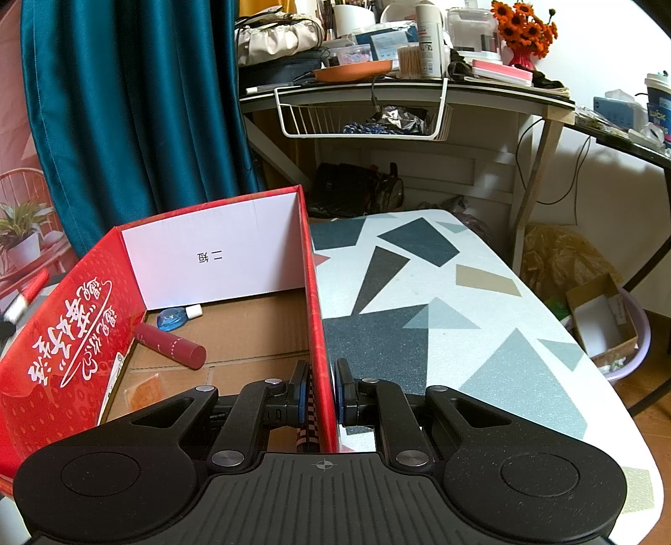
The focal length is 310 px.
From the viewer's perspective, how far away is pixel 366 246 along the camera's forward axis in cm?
46.7

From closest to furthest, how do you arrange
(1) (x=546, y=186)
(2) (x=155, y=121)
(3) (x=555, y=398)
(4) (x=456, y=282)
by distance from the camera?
(3) (x=555, y=398) → (4) (x=456, y=282) → (2) (x=155, y=121) → (1) (x=546, y=186)

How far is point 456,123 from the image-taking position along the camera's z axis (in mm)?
886

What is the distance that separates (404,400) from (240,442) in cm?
4.5

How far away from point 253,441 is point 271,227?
290mm

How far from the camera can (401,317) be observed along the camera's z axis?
0.331 meters

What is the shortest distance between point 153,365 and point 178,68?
52.6 cm

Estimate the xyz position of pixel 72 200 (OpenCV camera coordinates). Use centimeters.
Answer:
(-51.3, -18.9, 46.2)

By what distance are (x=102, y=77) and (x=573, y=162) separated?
130.7 cm

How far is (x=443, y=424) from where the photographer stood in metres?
0.071

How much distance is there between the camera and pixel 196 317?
1.146 feet

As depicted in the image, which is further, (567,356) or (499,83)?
(499,83)

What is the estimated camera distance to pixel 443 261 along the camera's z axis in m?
0.414

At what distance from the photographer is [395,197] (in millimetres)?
987

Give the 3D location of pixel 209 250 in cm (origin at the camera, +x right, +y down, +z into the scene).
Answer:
(-13.0, -4.8, 33.3)

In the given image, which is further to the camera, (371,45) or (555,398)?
(371,45)

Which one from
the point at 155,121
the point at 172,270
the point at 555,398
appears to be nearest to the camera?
the point at 555,398

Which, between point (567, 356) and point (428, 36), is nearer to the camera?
point (567, 356)

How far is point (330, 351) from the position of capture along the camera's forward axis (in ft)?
0.988

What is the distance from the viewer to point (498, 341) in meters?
0.282

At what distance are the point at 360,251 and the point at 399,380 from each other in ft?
0.778

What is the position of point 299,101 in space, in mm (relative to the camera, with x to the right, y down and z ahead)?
(-55, -413, 585)

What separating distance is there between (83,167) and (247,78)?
1.436 ft
